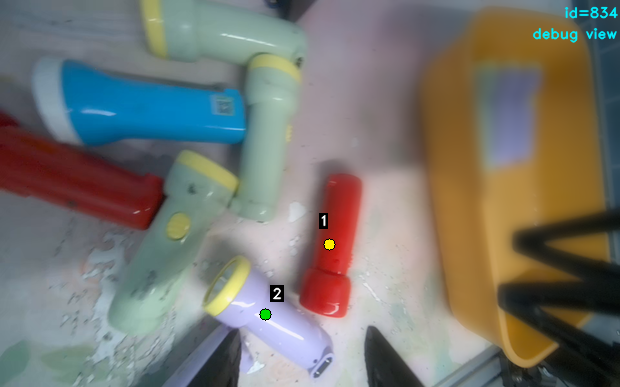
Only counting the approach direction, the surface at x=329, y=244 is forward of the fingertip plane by 9.6 cm.
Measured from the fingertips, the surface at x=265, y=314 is 8.5 cm away.
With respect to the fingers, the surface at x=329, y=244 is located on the right.
